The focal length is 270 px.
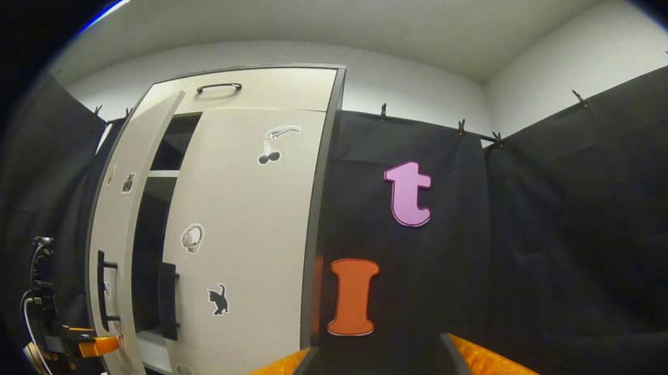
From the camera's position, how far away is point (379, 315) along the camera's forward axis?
2.976ft

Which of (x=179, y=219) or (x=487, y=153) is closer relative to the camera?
(x=179, y=219)

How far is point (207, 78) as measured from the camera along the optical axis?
0.600 m

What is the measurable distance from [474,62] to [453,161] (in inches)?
65.76

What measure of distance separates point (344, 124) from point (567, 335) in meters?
1.506

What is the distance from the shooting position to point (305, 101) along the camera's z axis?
0.541 m

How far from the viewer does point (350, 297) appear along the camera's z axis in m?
0.927

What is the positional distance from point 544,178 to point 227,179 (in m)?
1.204

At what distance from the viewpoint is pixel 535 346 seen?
1.984 feet

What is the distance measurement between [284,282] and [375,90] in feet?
6.044

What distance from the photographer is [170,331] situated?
32.0cm

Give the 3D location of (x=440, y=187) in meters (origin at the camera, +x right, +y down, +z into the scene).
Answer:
(0.498, -0.010, 1.156)

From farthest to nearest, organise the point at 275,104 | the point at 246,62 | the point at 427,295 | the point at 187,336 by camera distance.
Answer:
the point at 246,62 → the point at 427,295 → the point at 275,104 → the point at 187,336

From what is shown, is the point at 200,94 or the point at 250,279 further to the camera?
the point at 200,94

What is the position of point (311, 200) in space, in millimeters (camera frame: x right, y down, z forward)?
(-39, 24, 449)

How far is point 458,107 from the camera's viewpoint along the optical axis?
6.349 ft

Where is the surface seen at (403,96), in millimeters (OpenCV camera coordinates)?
(504, -828, 1876)

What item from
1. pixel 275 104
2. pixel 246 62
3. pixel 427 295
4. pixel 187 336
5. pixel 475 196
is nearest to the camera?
pixel 187 336

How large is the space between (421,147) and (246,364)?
4.082 ft

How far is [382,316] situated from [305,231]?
730mm

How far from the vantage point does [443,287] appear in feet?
3.138

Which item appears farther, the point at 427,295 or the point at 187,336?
the point at 427,295

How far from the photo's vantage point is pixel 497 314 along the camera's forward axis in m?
0.862
